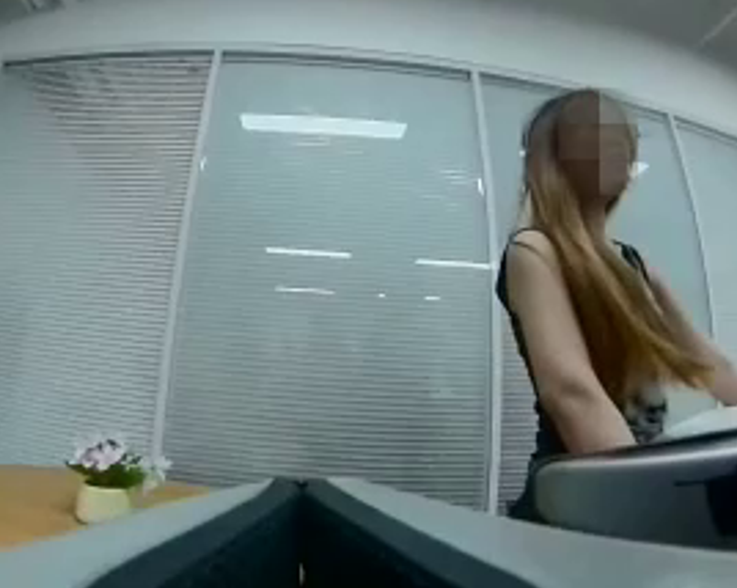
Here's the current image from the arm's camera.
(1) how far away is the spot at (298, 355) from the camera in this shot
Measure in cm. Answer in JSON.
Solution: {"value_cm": 132}
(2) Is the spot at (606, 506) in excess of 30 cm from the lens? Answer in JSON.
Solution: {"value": false}
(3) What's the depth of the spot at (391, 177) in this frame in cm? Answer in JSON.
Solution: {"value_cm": 151}
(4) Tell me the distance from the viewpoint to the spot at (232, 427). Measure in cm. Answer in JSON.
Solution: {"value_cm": 123}
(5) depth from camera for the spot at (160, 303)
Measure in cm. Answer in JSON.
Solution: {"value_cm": 127}
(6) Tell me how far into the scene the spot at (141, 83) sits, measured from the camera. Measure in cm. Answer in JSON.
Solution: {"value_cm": 143}
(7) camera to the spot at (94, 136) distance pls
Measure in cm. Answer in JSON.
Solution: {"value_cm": 135}
